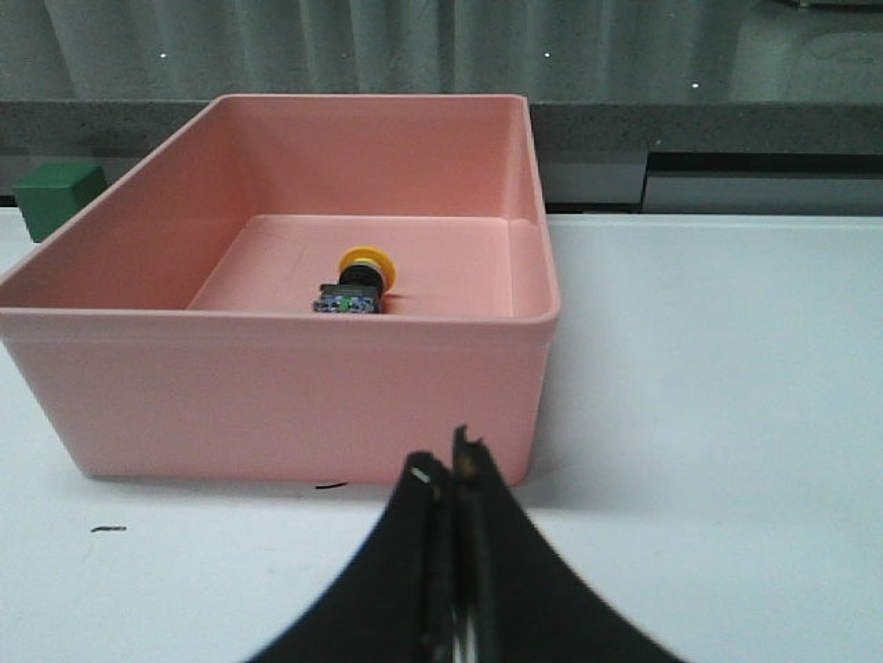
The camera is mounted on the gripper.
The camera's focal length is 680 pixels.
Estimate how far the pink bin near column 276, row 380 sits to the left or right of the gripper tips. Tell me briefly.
Roughly 72 mm to the left.
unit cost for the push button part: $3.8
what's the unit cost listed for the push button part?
The push button part is listed at $3.8 per unit.
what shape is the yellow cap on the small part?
round, like a disc
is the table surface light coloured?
yes, it's whitish
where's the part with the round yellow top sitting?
inside the pink bin
